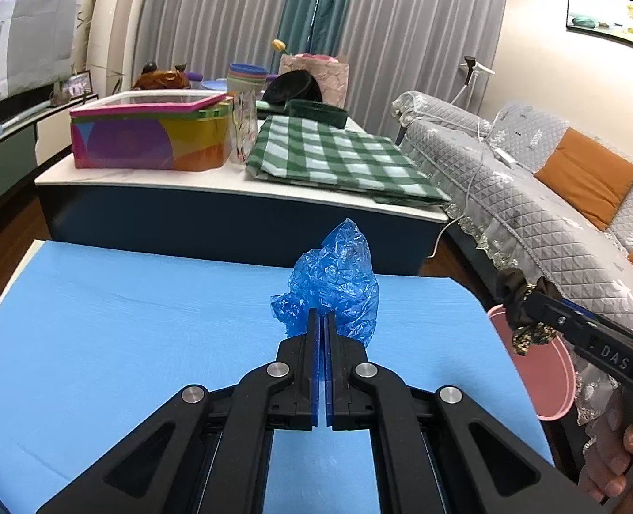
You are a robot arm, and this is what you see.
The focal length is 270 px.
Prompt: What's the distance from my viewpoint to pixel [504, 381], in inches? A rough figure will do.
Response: approximately 10 inches

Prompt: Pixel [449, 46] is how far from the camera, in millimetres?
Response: approximately 1517 millimetres

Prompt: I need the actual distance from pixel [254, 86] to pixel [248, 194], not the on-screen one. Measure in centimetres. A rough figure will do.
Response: approximately 55 centimetres

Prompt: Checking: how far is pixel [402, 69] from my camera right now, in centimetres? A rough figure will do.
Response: approximately 168 centimetres

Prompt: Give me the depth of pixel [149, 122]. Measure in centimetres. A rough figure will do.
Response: approximately 24 centimetres

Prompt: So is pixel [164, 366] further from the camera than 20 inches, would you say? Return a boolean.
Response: false

